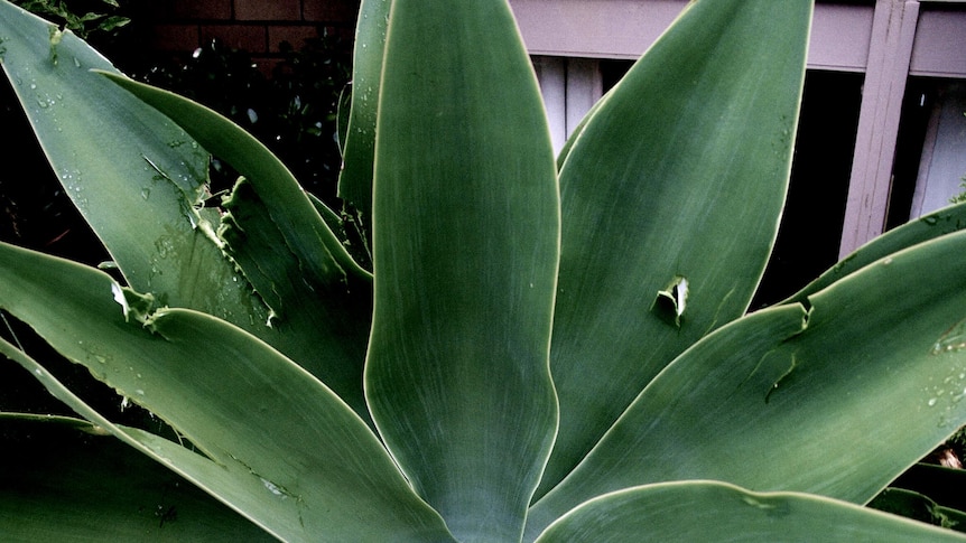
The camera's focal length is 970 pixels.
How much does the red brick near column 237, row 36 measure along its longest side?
0.21 m
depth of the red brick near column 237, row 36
3.14 m
